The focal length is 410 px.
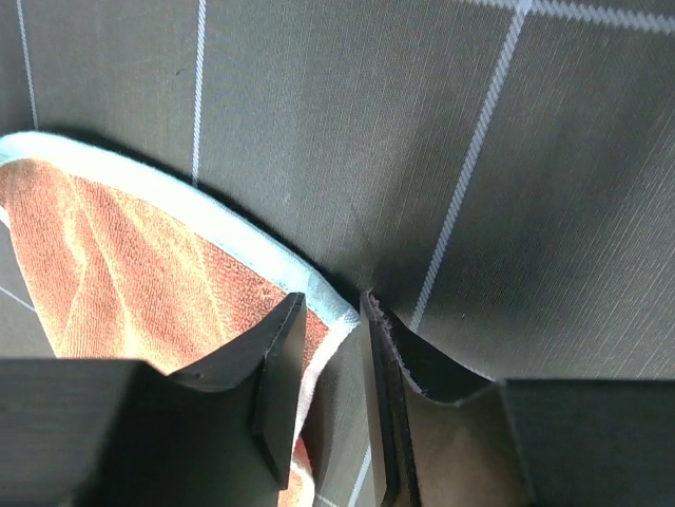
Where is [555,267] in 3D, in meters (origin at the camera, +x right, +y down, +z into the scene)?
(0.063, 0.004, 0.119)

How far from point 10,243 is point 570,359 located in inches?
12.60

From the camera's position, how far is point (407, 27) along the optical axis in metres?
0.116

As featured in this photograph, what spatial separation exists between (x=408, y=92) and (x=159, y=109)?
10.6 cm

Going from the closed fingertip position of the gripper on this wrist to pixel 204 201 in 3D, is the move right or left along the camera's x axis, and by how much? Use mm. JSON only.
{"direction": "left", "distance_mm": 52}

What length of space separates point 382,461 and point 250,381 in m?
0.028

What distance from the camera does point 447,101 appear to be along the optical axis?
0.118 meters

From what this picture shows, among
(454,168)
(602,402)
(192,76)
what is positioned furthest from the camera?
(192,76)

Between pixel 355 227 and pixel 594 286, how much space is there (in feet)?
0.245

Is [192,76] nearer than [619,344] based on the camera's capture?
No

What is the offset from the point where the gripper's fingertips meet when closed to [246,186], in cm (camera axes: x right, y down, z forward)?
(-3.3, -4.4, 1.1)

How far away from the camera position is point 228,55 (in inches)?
5.73

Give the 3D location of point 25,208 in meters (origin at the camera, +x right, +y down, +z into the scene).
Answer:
(-0.164, -0.023, 0.214)

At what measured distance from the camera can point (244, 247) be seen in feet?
0.536

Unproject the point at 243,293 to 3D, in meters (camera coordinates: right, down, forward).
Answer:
(-0.040, 0.016, 0.171)

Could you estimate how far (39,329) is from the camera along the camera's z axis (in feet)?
0.938

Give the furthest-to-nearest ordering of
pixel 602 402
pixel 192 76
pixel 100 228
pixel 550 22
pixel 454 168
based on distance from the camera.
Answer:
pixel 100 228 → pixel 192 76 → pixel 454 168 → pixel 550 22 → pixel 602 402

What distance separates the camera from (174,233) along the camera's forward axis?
179 millimetres

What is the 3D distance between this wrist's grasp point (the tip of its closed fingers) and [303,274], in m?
0.016

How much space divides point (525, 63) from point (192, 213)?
0.130 meters

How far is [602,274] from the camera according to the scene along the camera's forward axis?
0.373 feet

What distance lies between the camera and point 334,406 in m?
0.178

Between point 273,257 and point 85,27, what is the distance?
127 mm

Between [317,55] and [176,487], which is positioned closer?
[176,487]

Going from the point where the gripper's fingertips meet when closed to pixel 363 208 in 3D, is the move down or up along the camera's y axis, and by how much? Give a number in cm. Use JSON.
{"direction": "up", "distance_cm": 3.3}

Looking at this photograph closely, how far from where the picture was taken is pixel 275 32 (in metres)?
0.135

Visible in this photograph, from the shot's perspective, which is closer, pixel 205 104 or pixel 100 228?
pixel 205 104
